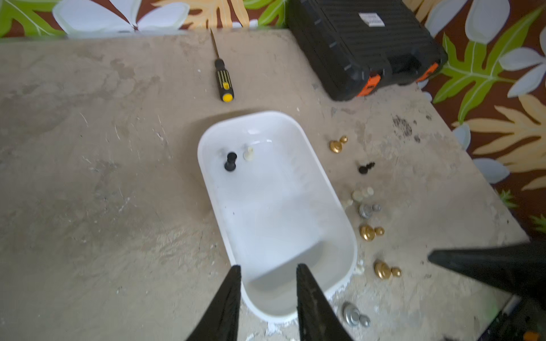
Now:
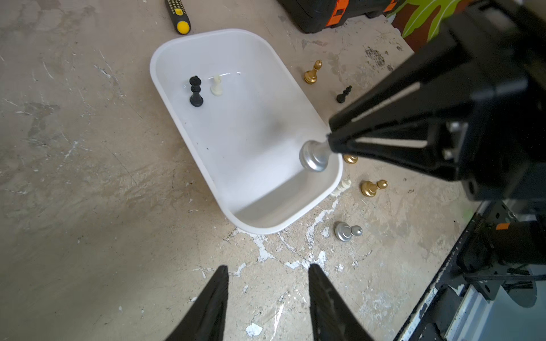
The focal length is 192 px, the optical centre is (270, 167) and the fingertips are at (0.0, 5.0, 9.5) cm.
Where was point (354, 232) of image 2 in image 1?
[362, 322]
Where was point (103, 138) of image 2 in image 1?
[149, 196]
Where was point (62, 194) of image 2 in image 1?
[112, 245]
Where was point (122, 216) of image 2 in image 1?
[155, 271]
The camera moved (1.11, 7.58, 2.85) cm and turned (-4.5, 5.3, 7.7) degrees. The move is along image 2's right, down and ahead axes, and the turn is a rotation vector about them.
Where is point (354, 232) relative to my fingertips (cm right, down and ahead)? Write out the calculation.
Same point in image 1: (362, 322)
Lens distortion: small, but non-square pixels can throw off triangulation
Depth ~ 24.9 cm
Right of the camera ~ 10.9 cm
Down from the camera ~ 7.9 cm
From the fingertips = (right, down, depth) - fingertips = (10.9, 7.9, 24.9) - (0.0, 5.0, 9.5) = (10.9, 2.9, 15.4) cm
Would the fingertips close on that exact spot? no
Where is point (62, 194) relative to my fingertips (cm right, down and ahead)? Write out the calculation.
Same point in image 1: (112, 245)
Lens distortion: small
Corrected for the turn = (112, 245) rotated by (4.5, -5.3, -7.7) degrees = (98, 256)
Parallax in y = 256 - 194 = 62 px
Pixels from centre = 256 - 167 = 89 px
Depth = (focal length * move down - pixels from centre * move ahead) / parallax = (192 * 7.58 - 89 * 2.85) / 62 = (1455.36 - 253.65) / 62 = 1201.71 / 62 = 19.4 cm
Right of the camera ~ -21.2 cm
Down from the camera ~ 2.6 cm
From the fingertips = (right, down, depth) - fingertips = (-21.2, 2.6, 19.4) - (0.0, 5.0, 9.5) = (-21.2, -2.4, 9.9) cm
Would the fingertips close on that exact spot? no
